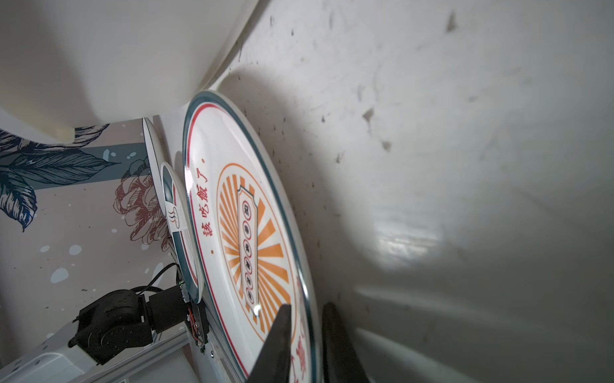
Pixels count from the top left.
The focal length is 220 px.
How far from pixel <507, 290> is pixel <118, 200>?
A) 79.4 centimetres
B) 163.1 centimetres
A
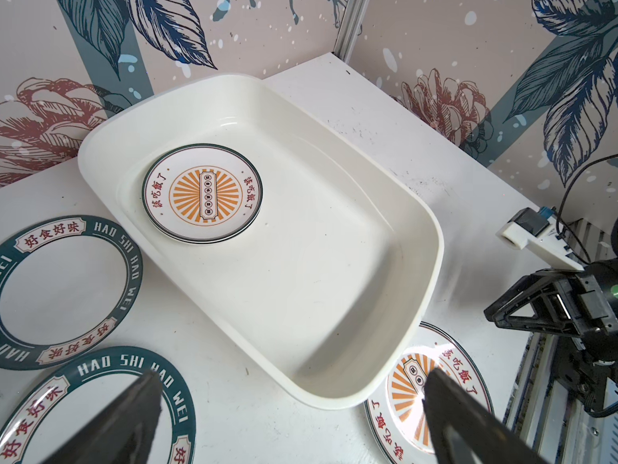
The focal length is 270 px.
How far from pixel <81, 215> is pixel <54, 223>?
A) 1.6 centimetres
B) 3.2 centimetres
B
